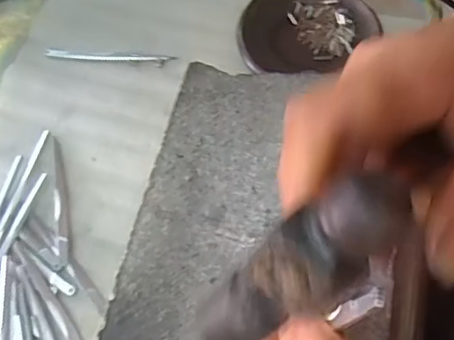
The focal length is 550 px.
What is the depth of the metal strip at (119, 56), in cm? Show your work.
Edge pixels: (45, 54), (172, 60)
True span ≈ 10.4 cm
Span in pixels = √((172 − 45)² + (60 − 54)²) = 127 px
Distance from the camera = focal length × true span / span in pixels = 550 × 10.4 / 127 = 45.0 cm
